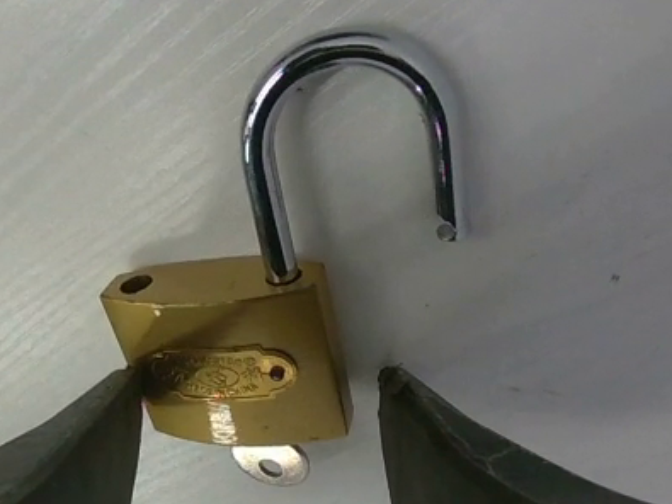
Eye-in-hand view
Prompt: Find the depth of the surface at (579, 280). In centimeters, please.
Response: The depth of the surface at (579, 280) is 13.3 cm.

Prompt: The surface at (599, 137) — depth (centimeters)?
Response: Measured from the camera, the surface at (599, 137) is 11.9 cm away.

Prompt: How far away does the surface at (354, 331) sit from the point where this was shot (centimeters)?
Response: Measured from the camera, the surface at (354, 331) is 14.6 cm away.

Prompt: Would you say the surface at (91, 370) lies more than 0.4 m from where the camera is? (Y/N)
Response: N.

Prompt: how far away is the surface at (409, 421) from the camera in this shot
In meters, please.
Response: From the viewpoint of this photo, the surface at (409, 421) is 0.119 m away.

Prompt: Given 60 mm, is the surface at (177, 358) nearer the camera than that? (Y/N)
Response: N.

